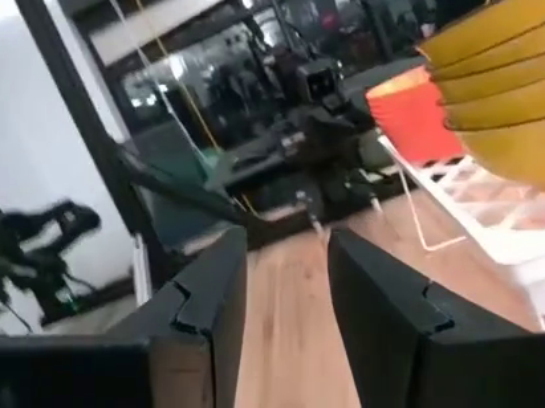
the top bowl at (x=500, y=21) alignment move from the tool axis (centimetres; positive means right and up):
10.5, 5.0
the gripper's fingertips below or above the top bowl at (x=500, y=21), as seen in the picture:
below
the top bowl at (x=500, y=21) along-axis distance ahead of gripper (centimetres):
11.7
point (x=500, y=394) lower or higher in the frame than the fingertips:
lower
